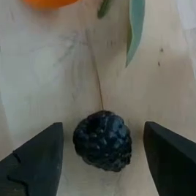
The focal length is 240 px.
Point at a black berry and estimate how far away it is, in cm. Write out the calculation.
Location: (102, 140)
Opposite edges: (73, 135), (130, 144)
Size in the image = √((130 − 73)² + (144 − 135)²) = 58 px
True size ≈ 2.3 cm
Distance = focal length × true size ÷ size in the image = 240 × 2.3 ÷ 58 = 9.5 cm
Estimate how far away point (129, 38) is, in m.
0.109
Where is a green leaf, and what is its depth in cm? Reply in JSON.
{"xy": [137, 15], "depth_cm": 10.9}
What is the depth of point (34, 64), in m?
0.109
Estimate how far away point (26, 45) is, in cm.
10.9
